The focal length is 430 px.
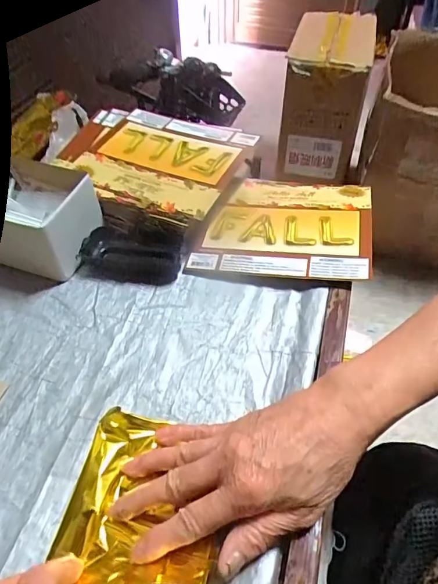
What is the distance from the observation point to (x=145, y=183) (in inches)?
19.52

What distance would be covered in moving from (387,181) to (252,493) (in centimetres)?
115.4

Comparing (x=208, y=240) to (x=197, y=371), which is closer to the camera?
(x=197, y=371)

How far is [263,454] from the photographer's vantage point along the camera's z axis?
276 millimetres

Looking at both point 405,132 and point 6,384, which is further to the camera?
point 405,132

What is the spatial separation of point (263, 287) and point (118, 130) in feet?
0.973

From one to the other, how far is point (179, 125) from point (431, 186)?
0.874 metres

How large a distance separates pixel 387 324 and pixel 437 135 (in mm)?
549

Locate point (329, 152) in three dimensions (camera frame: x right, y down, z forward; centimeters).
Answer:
(38.6, -48.5, 148.7)

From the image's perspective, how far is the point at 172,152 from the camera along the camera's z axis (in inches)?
20.82

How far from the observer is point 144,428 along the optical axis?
1.144 feet

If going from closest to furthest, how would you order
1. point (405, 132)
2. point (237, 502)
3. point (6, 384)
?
1. point (237, 502)
2. point (6, 384)
3. point (405, 132)

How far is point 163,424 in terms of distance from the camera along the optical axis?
353 mm

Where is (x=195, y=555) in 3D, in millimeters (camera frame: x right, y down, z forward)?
(-15, 174, 281)

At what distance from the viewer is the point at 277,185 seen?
54.1 centimetres

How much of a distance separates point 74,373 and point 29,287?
132 millimetres

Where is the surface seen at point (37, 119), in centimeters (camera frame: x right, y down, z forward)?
(-24.8, -23.6, 58.2)

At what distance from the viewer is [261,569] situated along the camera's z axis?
0.276 metres

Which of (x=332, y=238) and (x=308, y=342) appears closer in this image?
(x=308, y=342)

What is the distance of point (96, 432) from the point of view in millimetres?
342

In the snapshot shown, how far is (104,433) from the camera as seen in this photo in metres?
0.342

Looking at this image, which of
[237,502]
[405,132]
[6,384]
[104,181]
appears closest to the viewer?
[237,502]
